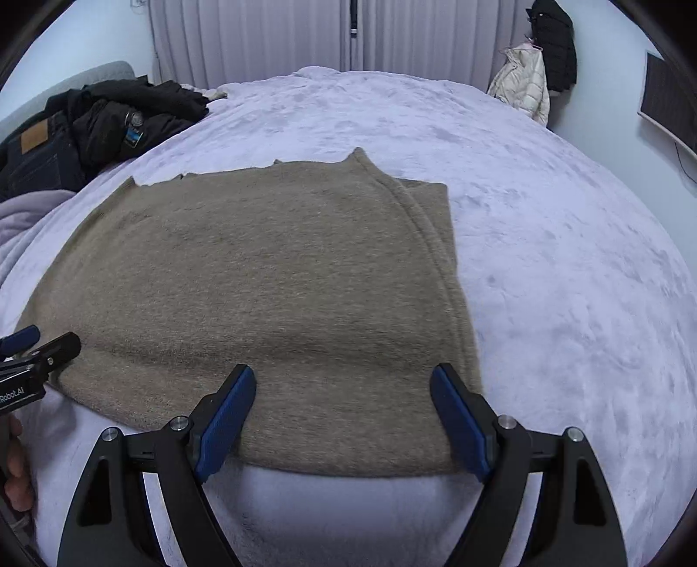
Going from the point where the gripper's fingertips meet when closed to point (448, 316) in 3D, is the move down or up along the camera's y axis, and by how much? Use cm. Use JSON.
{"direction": "up", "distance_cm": 2.7}

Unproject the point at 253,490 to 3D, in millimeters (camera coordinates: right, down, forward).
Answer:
(-37, 82, 88)

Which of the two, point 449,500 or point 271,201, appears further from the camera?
point 271,201

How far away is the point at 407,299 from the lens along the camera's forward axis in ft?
0.443

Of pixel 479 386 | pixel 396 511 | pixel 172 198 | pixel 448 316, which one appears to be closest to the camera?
pixel 396 511

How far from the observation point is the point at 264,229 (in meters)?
0.185

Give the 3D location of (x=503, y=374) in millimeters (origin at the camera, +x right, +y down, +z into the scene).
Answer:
(82, 39, 115)

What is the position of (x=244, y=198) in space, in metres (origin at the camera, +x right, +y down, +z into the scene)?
(-0.088, -0.090, 0.221)

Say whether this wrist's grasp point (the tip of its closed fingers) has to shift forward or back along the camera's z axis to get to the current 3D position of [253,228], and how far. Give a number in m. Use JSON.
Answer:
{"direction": "forward", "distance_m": 0.057}

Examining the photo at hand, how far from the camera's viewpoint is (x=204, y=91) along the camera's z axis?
37.76 inches

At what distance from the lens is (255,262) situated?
16.4cm

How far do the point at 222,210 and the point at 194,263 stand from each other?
6.5 centimetres

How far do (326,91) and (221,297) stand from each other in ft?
2.363

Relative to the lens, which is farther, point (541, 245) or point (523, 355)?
point (541, 245)

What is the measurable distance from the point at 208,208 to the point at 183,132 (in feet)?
1.502

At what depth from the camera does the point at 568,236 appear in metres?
0.192

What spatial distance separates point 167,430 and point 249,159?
1.071 ft

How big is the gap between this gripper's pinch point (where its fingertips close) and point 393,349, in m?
0.028

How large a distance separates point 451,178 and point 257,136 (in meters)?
0.296

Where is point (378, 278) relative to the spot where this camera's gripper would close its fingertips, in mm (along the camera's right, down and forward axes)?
(19, -47, 18)

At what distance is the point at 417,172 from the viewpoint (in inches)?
10.20

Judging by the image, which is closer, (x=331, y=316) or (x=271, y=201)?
(x=331, y=316)

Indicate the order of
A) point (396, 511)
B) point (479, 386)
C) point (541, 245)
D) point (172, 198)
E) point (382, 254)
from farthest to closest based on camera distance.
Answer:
1. point (172, 198)
2. point (541, 245)
3. point (382, 254)
4. point (479, 386)
5. point (396, 511)

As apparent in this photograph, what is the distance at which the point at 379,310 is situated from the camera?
13.1cm

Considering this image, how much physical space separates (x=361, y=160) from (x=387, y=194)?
73 millimetres

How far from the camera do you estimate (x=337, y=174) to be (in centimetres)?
24.5

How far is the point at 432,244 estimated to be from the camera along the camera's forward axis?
0.158 meters
